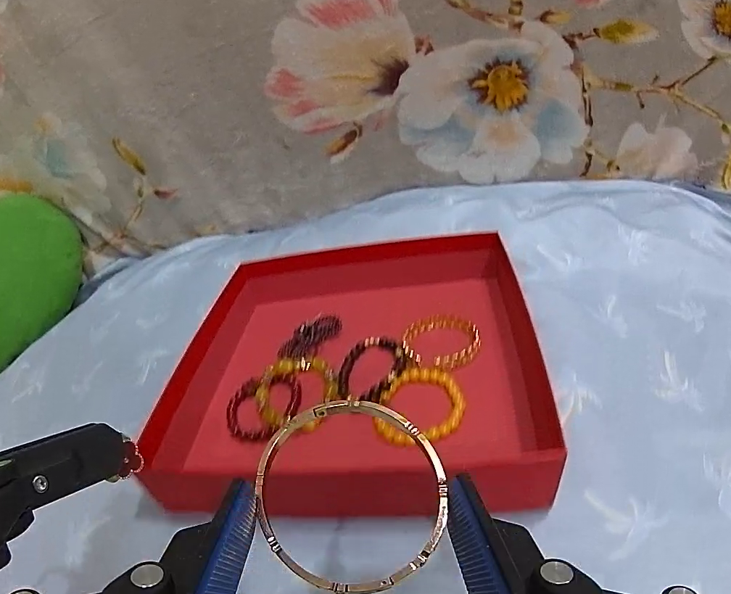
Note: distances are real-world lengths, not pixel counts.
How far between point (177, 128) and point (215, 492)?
45.7 centimetres

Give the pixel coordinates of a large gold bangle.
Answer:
(349, 587)

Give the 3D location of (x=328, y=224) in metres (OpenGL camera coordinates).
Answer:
(-0.042, 0.085, -0.518)

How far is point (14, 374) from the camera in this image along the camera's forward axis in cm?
42.7

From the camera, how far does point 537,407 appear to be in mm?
241

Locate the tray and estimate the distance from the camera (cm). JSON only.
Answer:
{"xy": [494, 483], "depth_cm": 19.0}

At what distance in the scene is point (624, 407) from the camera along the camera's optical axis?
24.9cm

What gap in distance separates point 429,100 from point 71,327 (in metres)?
0.504

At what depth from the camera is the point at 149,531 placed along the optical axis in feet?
0.757

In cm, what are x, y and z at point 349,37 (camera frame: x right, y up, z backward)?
(-1.4, 28.2, -42.5)

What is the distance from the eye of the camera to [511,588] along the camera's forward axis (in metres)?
0.066

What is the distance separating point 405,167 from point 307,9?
22.8cm

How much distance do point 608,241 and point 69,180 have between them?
0.700 metres

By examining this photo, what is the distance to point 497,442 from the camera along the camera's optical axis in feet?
0.812

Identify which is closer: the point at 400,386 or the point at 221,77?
the point at 400,386

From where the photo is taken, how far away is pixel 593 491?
0.205 metres

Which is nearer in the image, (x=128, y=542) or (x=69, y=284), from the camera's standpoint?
(x=128, y=542)

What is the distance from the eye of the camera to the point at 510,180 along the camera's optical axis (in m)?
0.536
